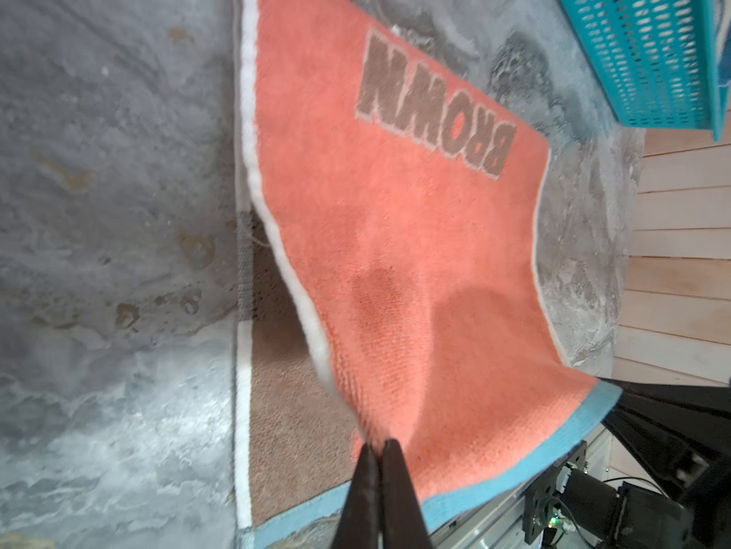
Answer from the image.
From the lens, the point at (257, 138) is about 0.138 m away.
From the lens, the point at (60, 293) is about 0.109 m away.
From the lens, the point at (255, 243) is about 0.145 m away.
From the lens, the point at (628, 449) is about 0.198 m away.
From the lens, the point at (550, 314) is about 0.356 m away.
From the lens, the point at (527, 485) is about 0.369 m away.
